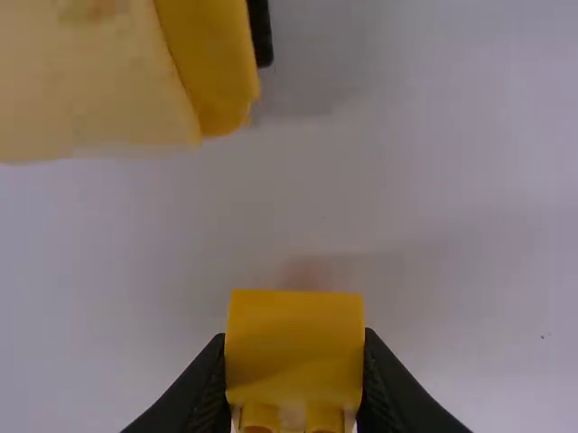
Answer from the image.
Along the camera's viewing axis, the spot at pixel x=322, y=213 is 9.4 cm out.
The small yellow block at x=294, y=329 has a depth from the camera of 8.0 cm.
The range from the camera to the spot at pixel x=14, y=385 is 11.7 cm.
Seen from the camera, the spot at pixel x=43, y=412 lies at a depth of 12.4 cm.
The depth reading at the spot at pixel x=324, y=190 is 9.1 cm.
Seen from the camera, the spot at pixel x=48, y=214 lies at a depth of 9.0 cm.
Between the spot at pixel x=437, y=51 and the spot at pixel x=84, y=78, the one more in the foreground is the spot at pixel x=84, y=78.
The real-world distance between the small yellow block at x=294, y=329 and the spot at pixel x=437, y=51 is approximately 6.9 cm.
